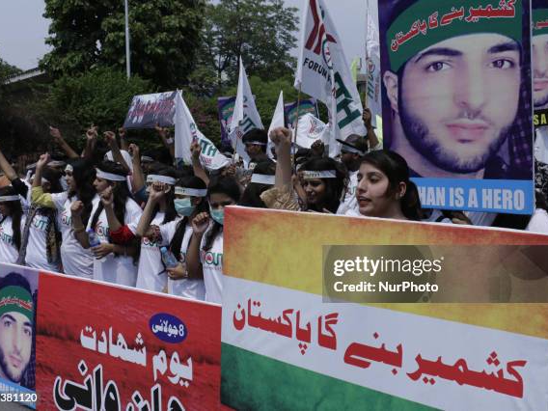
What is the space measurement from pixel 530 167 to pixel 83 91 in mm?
21289

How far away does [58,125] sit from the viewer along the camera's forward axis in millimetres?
21863

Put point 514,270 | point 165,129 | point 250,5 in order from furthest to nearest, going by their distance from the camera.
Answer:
point 250,5
point 165,129
point 514,270

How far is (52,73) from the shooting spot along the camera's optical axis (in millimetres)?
32808

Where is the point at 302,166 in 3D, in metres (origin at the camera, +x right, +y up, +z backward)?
(0.20, 0.27, -5.01)

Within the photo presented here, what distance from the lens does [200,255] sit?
4.60m

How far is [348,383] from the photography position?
2957 millimetres

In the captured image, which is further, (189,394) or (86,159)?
(86,159)

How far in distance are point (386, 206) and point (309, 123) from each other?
7.09m

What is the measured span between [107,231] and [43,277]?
841 mm

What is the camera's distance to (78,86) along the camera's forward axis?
2299cm

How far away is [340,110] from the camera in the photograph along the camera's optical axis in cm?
655

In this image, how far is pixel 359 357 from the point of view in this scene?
9.57 feet

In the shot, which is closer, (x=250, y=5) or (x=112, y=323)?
(x=112, y=323)

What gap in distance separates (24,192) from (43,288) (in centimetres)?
200

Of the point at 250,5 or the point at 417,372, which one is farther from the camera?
the point at 250,5

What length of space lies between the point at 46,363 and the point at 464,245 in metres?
3.17

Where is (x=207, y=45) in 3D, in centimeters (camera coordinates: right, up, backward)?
(-494, 1194, -5391)

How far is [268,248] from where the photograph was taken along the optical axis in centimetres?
327

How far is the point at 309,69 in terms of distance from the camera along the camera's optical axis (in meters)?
6.43

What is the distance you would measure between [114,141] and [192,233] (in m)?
3.38

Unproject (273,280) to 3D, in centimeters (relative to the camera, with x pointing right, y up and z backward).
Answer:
(0, -34, -324)

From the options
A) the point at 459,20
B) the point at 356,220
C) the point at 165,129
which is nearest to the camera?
the point at 356,220
